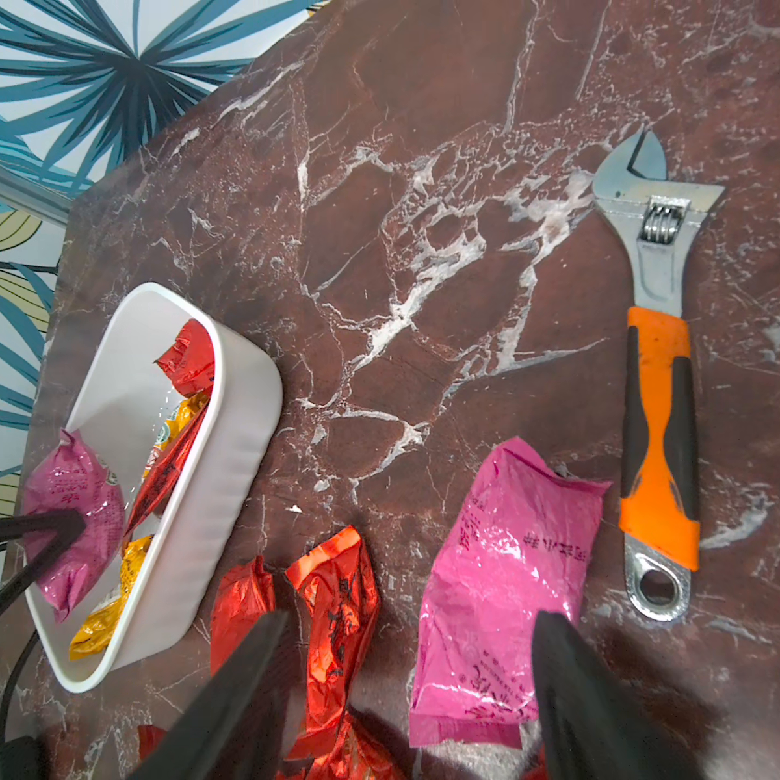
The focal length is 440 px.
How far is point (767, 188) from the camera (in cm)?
19.0
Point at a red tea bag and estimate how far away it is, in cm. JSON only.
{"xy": [330, 575], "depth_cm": 25.1}
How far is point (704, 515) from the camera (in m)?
0.18
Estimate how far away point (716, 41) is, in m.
0.21
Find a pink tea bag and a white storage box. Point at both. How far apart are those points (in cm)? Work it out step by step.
Pink tea bag: pixel (512, 559), depth ≈ 17.5 cm
White storage box: pixel (127, 399), depth ≈ 37.3 cm
Offset in the image plane ≈ 28.6 cm
Depth offset = 37.3 - 17.5 = 19.8 cm
Distance = √(offset in the image plane² + depth offset²) = √(28.6² + 19.8²) = 34.8 cm
